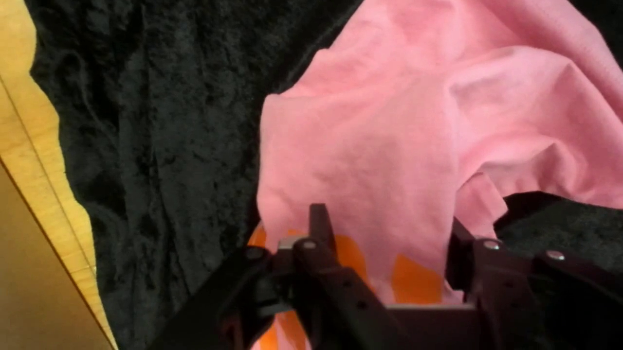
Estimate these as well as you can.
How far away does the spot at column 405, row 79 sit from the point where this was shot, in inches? The depth is 6 in.
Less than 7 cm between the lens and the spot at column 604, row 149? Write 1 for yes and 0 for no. 0
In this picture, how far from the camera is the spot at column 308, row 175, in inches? It's about 6 in away.
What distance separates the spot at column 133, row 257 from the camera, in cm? Close to 23 cm.
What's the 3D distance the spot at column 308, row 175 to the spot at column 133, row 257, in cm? Around 15 cm.
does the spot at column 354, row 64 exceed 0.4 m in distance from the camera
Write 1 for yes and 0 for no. 0
